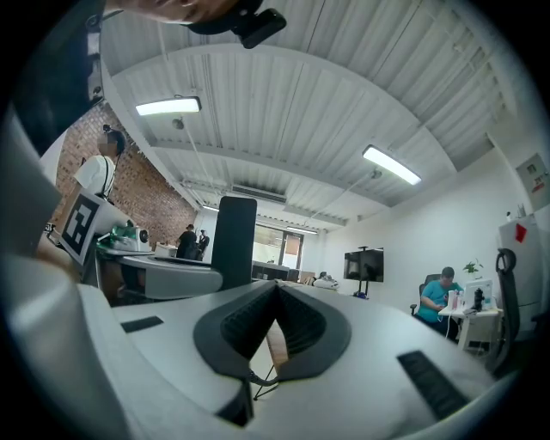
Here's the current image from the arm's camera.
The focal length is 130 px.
the depth at pixel (315, 253)? (in m) Around 5.05 meters
If I drew a straight line from pixel (164, 232) to pixel (372, 159), how long would it be? (in m) Around 5.31 meters
Estimate the camera's range to pixel (164, 232). (in m) Around 3.37 meters
What's the camera's distance to pixel (372, 159)? (in m) Around 1.41 meters
